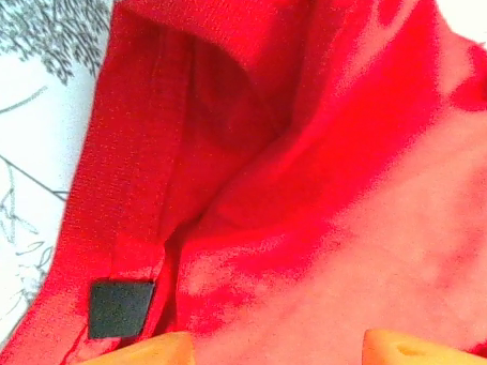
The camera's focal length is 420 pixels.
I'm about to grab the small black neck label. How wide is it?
16 mm

